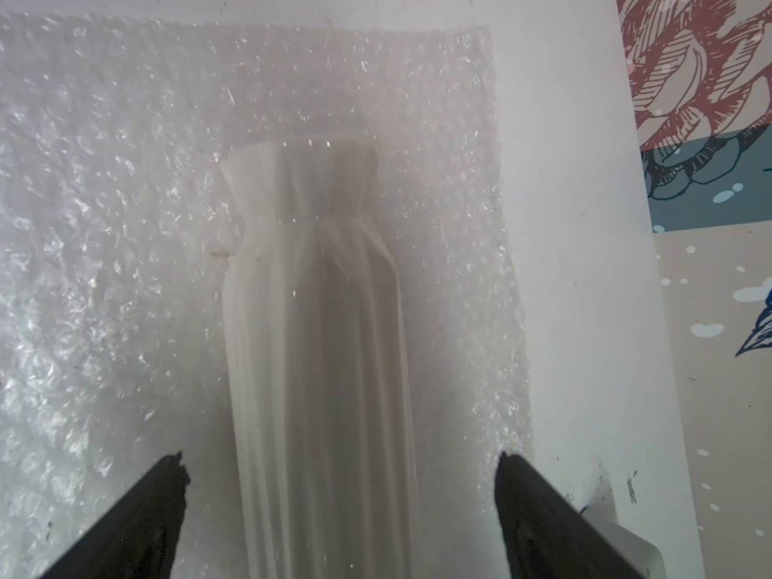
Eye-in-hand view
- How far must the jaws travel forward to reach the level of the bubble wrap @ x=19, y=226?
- About 4.0 cm, forward only.
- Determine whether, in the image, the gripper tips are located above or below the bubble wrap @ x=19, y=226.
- In the image, the gripper tips are below the bubble wrap @ x=19, y=226.
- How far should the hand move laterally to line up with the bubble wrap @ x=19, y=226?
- 9.4 cm to the left, approximately.
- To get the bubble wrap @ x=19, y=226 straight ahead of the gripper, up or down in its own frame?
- Move the gripper up.
